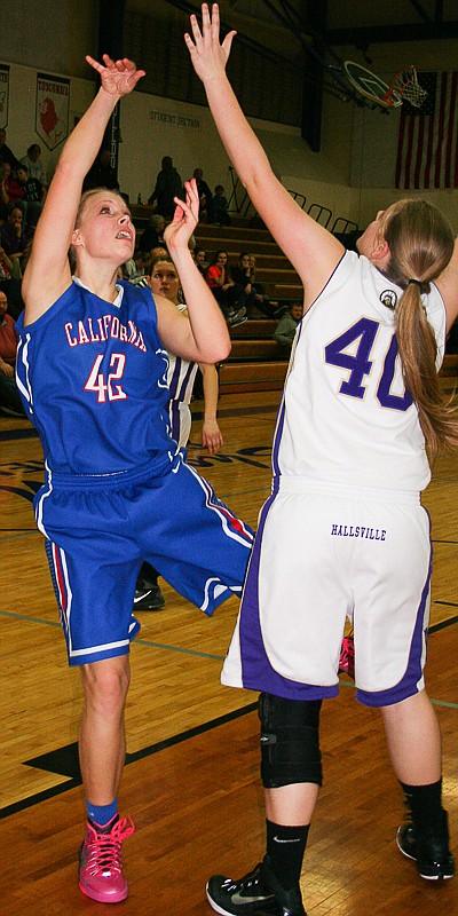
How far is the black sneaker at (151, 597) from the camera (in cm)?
529.3
